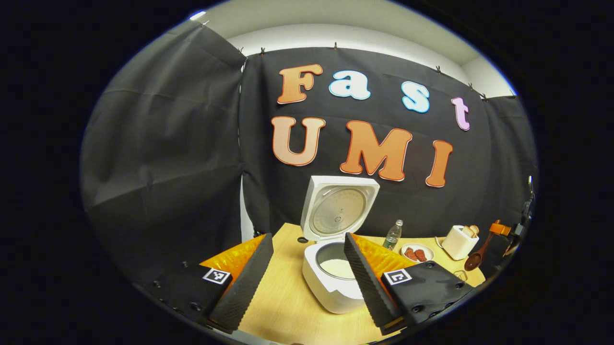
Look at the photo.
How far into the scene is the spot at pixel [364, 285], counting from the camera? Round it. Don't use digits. Seven centimetres.
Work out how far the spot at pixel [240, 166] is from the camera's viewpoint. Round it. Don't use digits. Ninety-five centimetres.
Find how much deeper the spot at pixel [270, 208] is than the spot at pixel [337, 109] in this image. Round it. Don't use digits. Thirty centimetres.
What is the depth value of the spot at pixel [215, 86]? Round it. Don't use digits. Sixty-two centimetres.
